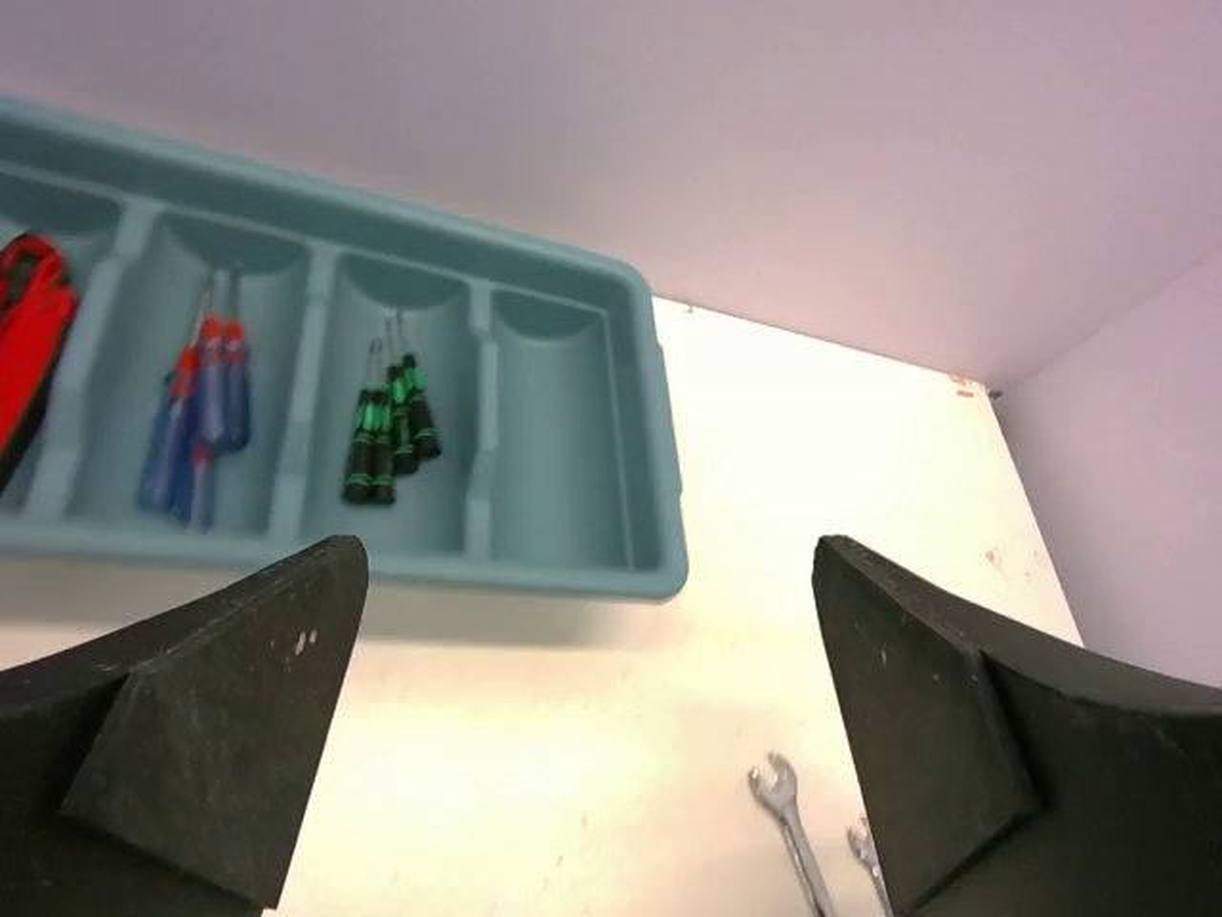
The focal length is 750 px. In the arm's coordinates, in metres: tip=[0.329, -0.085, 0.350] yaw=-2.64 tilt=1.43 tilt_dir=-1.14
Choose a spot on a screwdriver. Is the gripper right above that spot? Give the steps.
Screwdriver: pixel (422, 425)
Going straight down, the gripper lands at: (354, 780)
Error right in the picture ≈ 0.007 m
Error up in the picture ≈ 0.239 m
Picture right, in the arm's axes = (cos(yaw), sin(yaw)) = (cos(-2.64), sin(-2.64)) = (-0.877, -0.481)
Picture up, in the arm's axes = (-sin(yaw), cos(yaw)) = (0.481, -0.877)
Move = error right · picture right + error up · picture up = 0.007 · (-0.877, -0.481) + 0.239 · (0.481, -0.877) = (0.109, -0.213) m
Target = tip + move = (0.329, -0.085) + (0.109, -0.213) = (0.438, -0.298) m
Length of the move = √(0.109² + (-0.213)²) = 0.239 m
Lined up (within 0.02 m)? 0.239 ≥ 0.02, so no
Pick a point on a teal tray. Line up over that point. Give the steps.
Teal tray: pixel (548, 495)
Going straight down, the gripper lands at: (354, 780)
Error right in the picture ≈ 0.109 m
Error up in the picture ≈ 0.209 m
Picture right, in the arm's axes = (cos(yaw), sin(yaw)) = (cos(-2.64), sin(-2.64)) = (-0.877, -0.481)
Picture up, in the arm's axes = (-sin(yaw), cos(yaw)) = (0.481, -0.877)
Move = error right · picture right + error up · picture up = 0.109 · (-0.877, -0.481) + 0.209 · (0.481, -0.877) = (0.005, -0.236) m
Target = tip + move = (0.329, -0.085) + (0.005, -0.236) = (0.334, -0.321) m
Length of the move = √(0.005² + (-0.236)²) = 0.236 m
Lined up before moving (within 0.02 m)? 0.236 ≥ 0.02, so no
